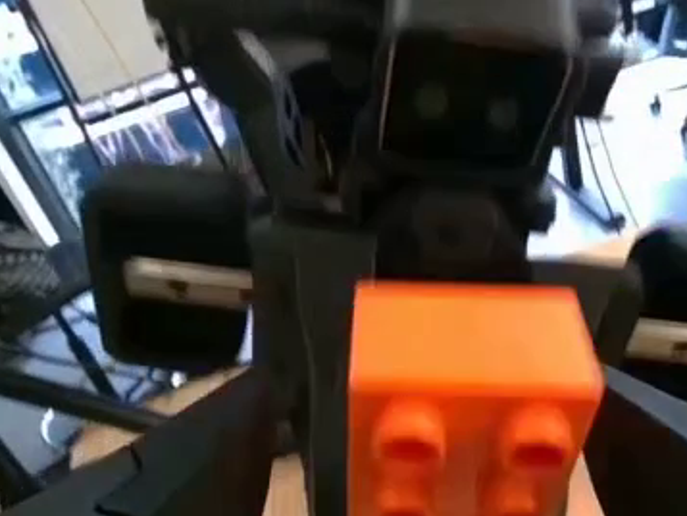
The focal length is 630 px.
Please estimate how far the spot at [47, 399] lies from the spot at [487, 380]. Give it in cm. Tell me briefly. approx 58.4 centimeters
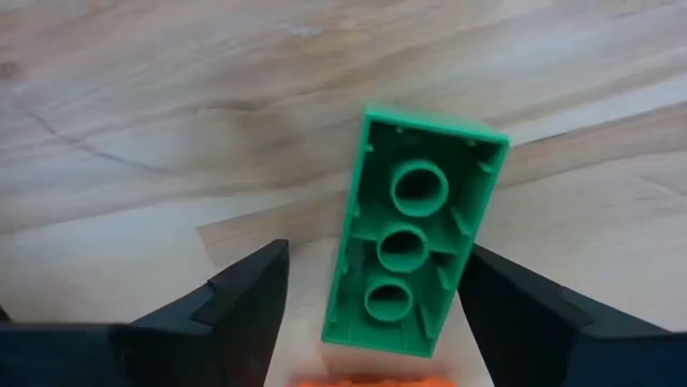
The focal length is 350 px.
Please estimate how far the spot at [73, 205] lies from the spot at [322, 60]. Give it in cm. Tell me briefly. approx 8.8 centimeters
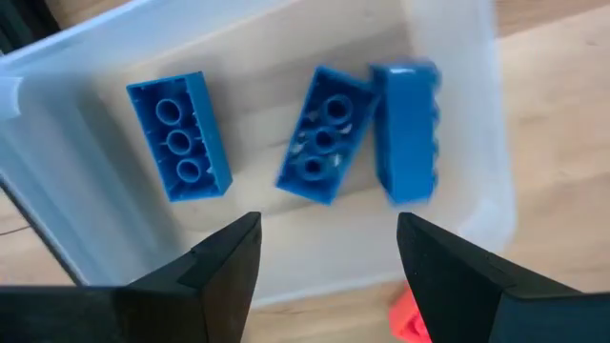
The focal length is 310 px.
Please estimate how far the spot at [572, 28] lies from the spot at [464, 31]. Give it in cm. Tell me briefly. approx 4.8 centimeters
